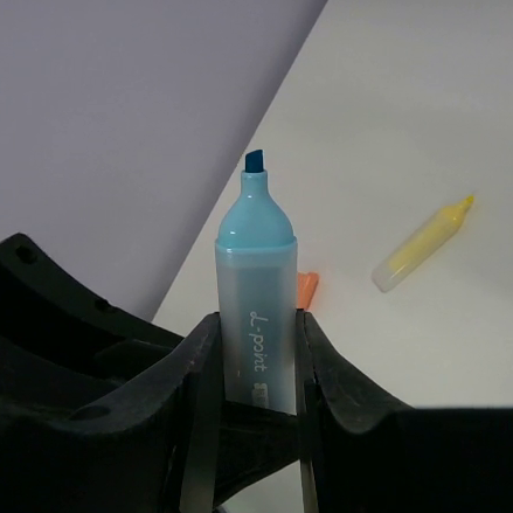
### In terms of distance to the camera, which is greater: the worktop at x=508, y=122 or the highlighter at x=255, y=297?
worktop

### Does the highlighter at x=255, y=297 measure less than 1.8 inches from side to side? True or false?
True.

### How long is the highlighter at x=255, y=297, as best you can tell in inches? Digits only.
3.1

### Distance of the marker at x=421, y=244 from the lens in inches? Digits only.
14.7

